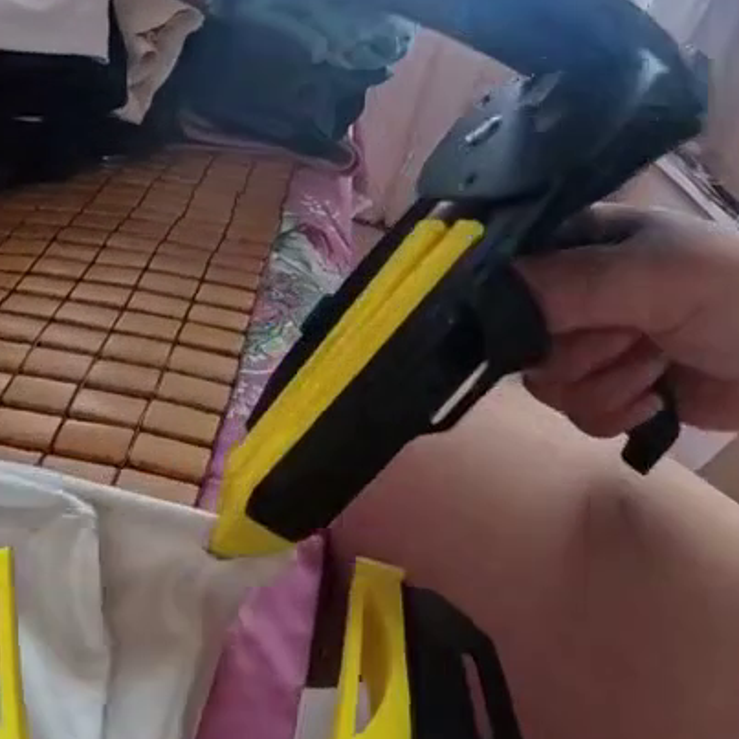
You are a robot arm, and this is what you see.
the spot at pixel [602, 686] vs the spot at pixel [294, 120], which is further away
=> The spot at pixel [294, 120].
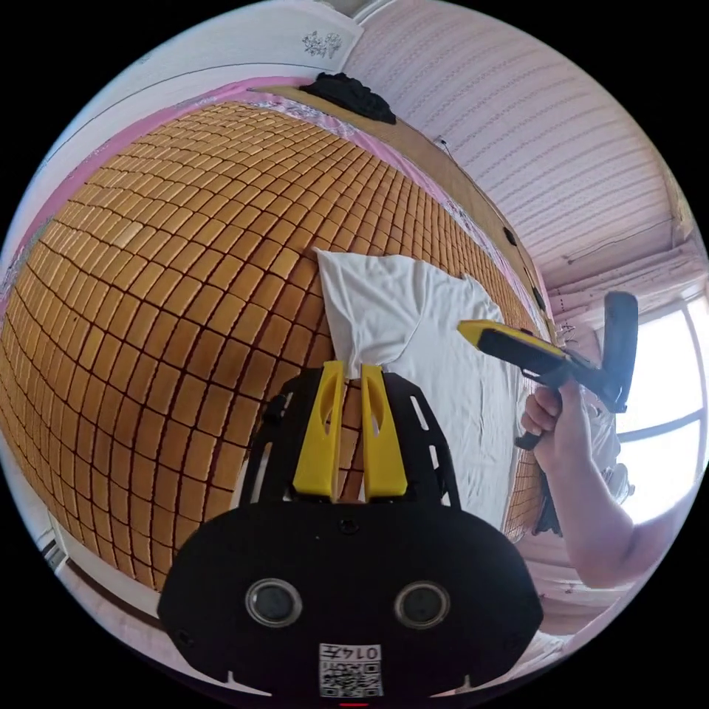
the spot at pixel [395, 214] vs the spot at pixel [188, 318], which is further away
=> The spot at pixel [395, 214].
